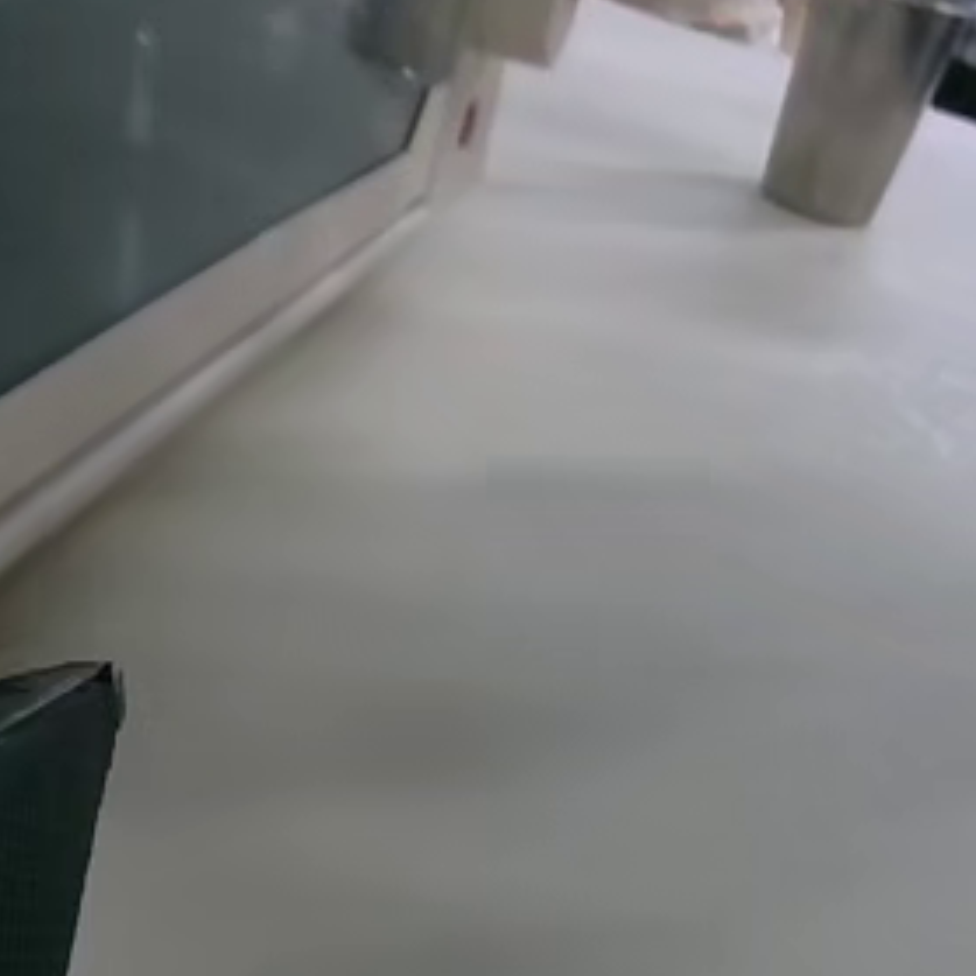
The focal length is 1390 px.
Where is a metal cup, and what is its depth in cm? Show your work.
Location: (872, 54)
Edges: (793, 82), (916, 120)
Apparent size = sqrt((916 - 793)^2 + (120 - 82)^2) = 129 px
Actual size ≈ 4.6 cm
Distance = focal length * actual size / apparent size = 1390 * 4.6 / 129 = 49.6 cm
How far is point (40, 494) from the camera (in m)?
0.211
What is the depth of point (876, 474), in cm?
36.0
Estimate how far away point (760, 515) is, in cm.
32.8
